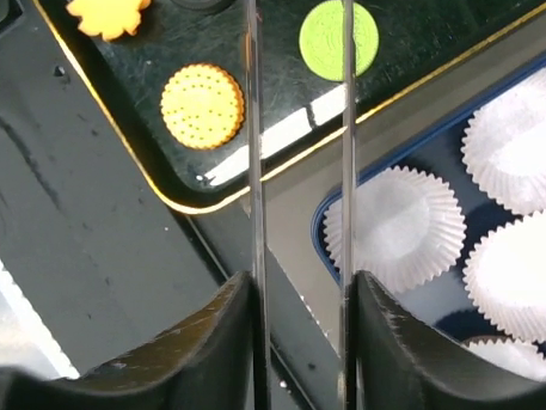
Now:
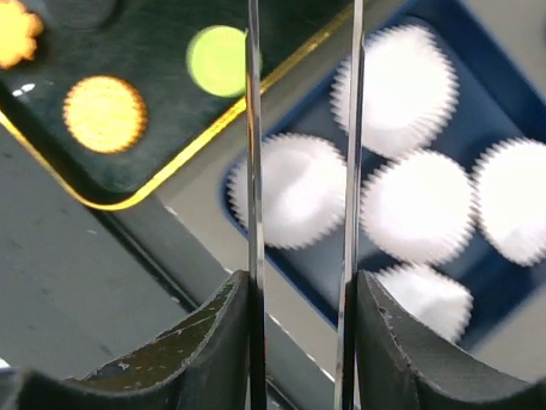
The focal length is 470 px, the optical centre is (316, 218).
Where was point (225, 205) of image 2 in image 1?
[318, 233]
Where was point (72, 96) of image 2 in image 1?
[170, 81]
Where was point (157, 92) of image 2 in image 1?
[259, 90]
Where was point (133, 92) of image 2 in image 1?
[234, 86]
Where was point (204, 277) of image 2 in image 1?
[274, 297]
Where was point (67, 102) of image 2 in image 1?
[164, 87]
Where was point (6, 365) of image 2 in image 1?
[59, 347]
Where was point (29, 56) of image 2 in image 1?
[131, 31]
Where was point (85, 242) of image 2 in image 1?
[157, 238]
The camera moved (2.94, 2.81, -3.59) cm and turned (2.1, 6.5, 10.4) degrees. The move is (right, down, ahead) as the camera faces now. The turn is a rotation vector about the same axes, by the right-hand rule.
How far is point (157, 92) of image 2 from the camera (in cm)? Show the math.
In image 1: (259, 90)
Lens distortion: small
Corrected for the turn = (259, 90) rotated by (-2.1, -6.5, -10.4) degrees = (184, 123)
Parallax in y = 123 − 92 = 31 px
Pixels from centre = 123 − 218 = -95 px
Depth = (focal length × move down − pixels from centre × move ahead) ÷ parallax = (470 × 2.81 − (-95) × (-3.59)) ÷ 31 = (1320.7 − 341.05) ÷ 31 = 979.65 ÷ 31 = 31.6 cm
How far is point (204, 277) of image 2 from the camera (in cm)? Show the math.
In image 1: (274, 297)
Lens distortion: small
Corrected for the turn = (274, 297) rotated by (-2.1, -6.5, -10.4) degrees = (236, 327)
Parallax in y = 327 − 277 = 50 px
Pixels from centre = 327 − 218 = 109 px
Depth = (focal length × move down − pixels from centre × move ahead) ÷ parallax = (470 × 2.81 − 109 × (-3.59)) ÷ 50 = (1320.7 − (-391.31)) ÷ 50 = 1712.01 ÷ 50 = 34.2 cm
